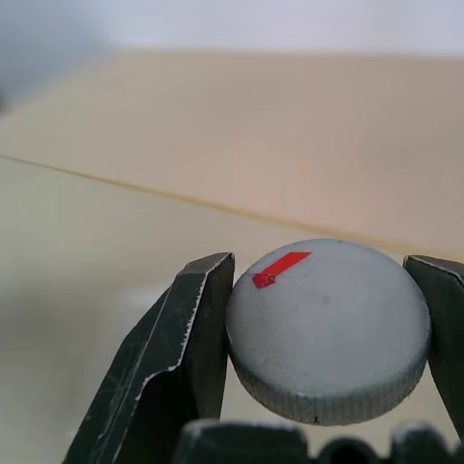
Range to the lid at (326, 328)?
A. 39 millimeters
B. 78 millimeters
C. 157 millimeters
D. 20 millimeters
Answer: B. 78 millimeters
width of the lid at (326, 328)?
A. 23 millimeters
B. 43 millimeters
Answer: B. 43 millimeters
